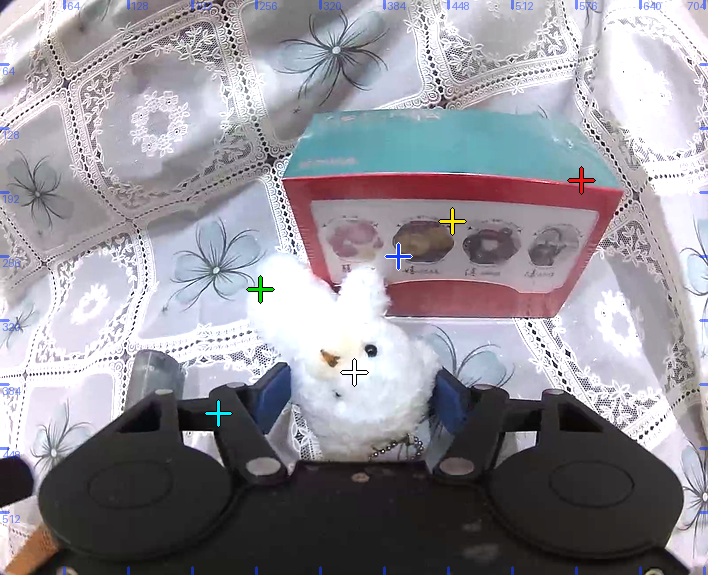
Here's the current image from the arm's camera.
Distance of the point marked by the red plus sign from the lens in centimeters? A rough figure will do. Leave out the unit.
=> 10
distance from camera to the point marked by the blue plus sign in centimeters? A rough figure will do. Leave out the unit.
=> 14
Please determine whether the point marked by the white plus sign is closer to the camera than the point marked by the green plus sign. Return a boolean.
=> true
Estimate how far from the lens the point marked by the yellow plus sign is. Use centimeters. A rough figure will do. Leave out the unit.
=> 13
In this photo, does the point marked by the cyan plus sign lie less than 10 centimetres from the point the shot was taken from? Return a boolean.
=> true
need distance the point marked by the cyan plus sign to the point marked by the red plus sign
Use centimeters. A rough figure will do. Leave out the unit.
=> 14
